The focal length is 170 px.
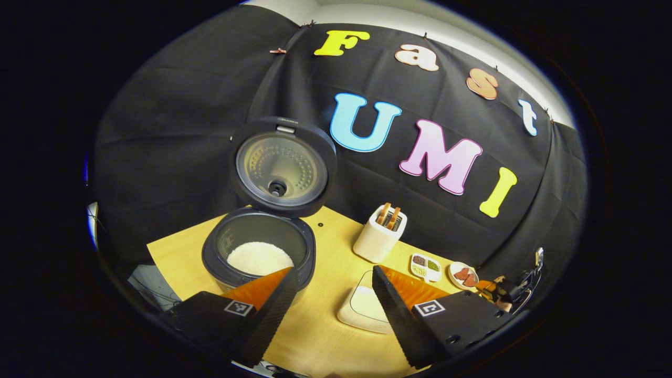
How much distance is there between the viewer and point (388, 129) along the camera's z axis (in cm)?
71.2

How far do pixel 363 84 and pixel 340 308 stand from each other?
104.2 cm

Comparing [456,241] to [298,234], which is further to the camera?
[456,241]

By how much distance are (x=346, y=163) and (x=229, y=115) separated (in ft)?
2.42

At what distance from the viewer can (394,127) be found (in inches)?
27.54

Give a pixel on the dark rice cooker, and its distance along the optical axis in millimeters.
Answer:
(260,252), 380 millimeters

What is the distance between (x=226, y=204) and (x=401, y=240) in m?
1.11

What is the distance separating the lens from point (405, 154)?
0.71m

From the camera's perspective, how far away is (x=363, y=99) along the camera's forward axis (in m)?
0.71

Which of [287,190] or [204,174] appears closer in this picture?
[287,190]

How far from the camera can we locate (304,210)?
0.40 meters

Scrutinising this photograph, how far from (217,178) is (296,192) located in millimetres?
770

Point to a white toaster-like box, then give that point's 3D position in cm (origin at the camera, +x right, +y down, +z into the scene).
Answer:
(378,239), at (13.7, 17.0, 50.5)

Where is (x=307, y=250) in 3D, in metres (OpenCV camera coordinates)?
(-0.058, 0.139, 0.328)

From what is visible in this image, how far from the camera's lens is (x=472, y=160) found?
59.2 centimetres

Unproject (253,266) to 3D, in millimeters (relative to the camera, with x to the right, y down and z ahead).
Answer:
(-195, 199, 327)

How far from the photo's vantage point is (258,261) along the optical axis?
1.146 ft

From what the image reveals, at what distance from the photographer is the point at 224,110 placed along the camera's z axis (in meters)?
0.66

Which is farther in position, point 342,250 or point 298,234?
point 342,250
